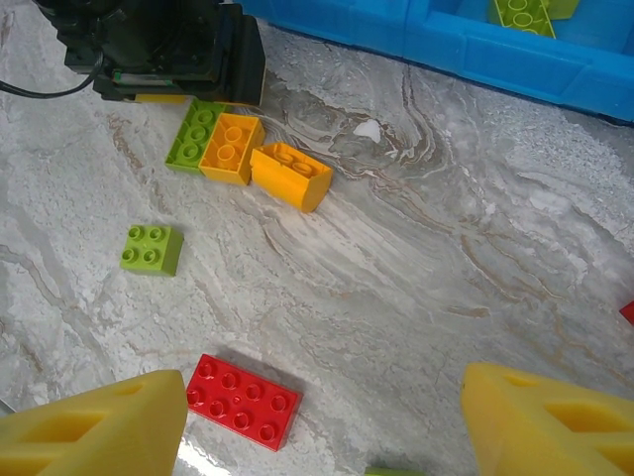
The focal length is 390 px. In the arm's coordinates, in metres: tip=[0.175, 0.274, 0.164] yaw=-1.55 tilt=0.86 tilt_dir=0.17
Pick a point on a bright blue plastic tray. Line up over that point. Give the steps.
Bright blue plastic tray: pixel (581, 69)
Spot straight below the gripper: (365, 395)
Gap right in the picture ≈ 0.141 m
Gap up in the picture ≈ 0.172 m
Picture right, in the arm's axes = (cos(yaw), sin(yaw)) = (cos(-1.55), sin(-1.55)) = (0.021, -1.000)
Picture up, in the arm's axes = (-sin(yaw), cos(yaw)) = (1.000, 0.021)
Move = gap right · picture right + gap up · picture up = 0.141 · (0.021, -1.000) + 0.172 · (1.000, 0.021) = (0.175, -0.137) m
Target = tip + move = (0.175, 0.274) + (0.175, -0.137) = (0.350, 0.137) m
Length of the move = √(0.175² + (-0.137)²) = 0.222 m
Lined up before moving (within 0.02 m)? 0.222 ≥ 0.02, so no
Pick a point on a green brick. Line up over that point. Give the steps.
Green brick: pixel (153, 245)
Spot straight below the gripper: (365, 395)
Gap right in the picture ≈ -0.137 m
Gap up in the picture ≈ 0.097 m
Picture right, in the arm's axes = (cos(yaw), sin(yaw)) = (cos(-1.55), sin(-1.55)) = (0.021, -1.000)
Picture up, in the arm's axes = (-sin(yaw), cos(yaw)) = (1.000, 0.021)
Move = gap right · picture right + gap up · picture up = -0.137 · (0.021, -1.000) + 0.097 · (1.000, 0.021) = (0.094, 0.139) m
Target = tip + move = (0.175, 0.274) + (0.094, 0.139) = (0.269, 0.413) m
Length of the move = √(0.094² + 0.139²) = 0.168 m
Lined up before moving (within 0.02 m)? 0.168 ≥ 0.02, so no
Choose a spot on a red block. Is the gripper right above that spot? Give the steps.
Red block: pixel (236, 399)
Spot straight below the gripper: (365, 395)
Gap right in the picture ≈ -0.072 m
Gap up in the picture ≈ -0.002 m
Picture right, in the arm's axes = (cos(yaw), sin(yaw)) = (cos(-1.55), sin(-1.55)) = (0.021, -1.000)
Picture up, in the arm's axes = (-sin(yaw), cos(yaw)) = (1.000, 0.021)
Move = gap right · picture right + gap up · picture up = -0.072 · (0.021, -1.000) + (-0.002) · (1.000, 0.021) = (-0.004, 0.072) m
Target = tip + move = (0.175, 0.274) + (-0.004, 0.072) = (0.171, 0.346) m
Length of the move = √((-0.004)² + 0.072²) = 0.072 m
Lined up (within 0.02 m)? 0.072 ≥ 0.02, so no
